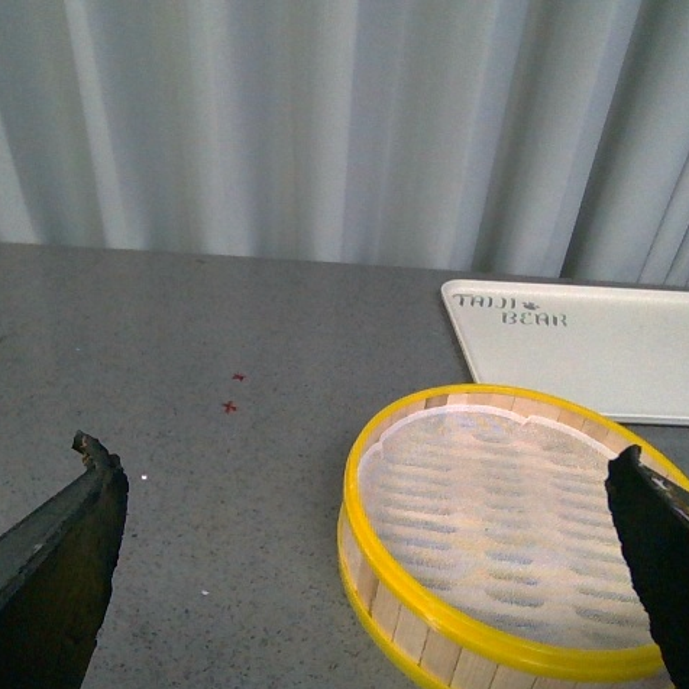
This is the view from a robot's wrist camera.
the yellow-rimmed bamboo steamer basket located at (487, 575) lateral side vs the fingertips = right
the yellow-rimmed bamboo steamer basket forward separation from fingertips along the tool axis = 15.1 centimetres
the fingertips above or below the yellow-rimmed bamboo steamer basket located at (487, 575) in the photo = above
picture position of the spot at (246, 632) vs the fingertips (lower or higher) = lower
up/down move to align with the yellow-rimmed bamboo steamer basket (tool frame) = down by 21.2 centimetres
